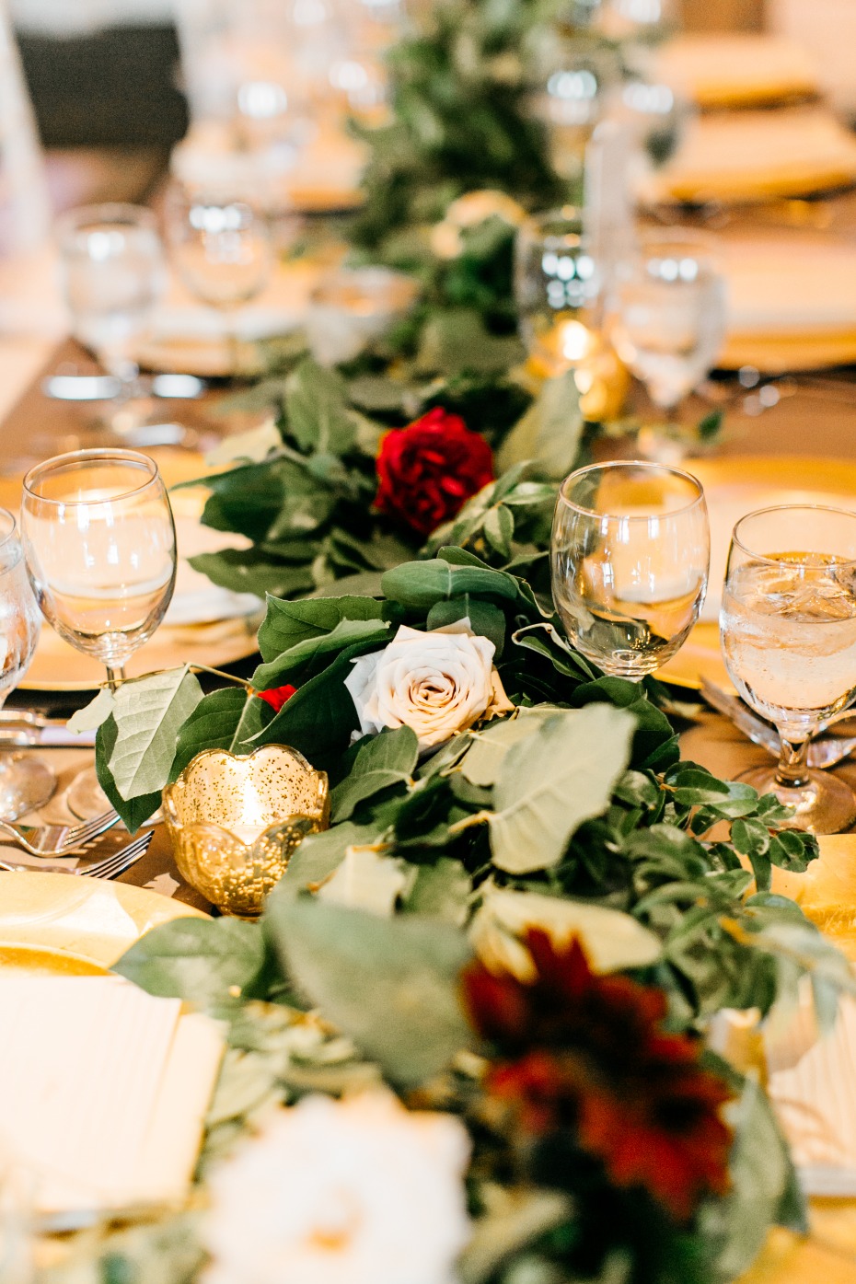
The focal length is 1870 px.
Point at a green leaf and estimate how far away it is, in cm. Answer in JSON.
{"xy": [379, 980], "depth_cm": 64.3}
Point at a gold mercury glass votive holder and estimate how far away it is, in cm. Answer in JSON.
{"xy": [243, 822], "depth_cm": 82.8}
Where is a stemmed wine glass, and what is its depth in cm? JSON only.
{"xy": [100, 555], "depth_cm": 93.0}
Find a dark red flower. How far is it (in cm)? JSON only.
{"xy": [605, 1073], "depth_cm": 63.6}
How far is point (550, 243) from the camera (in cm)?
132.1
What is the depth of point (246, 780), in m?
0.832
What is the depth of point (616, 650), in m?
0.893
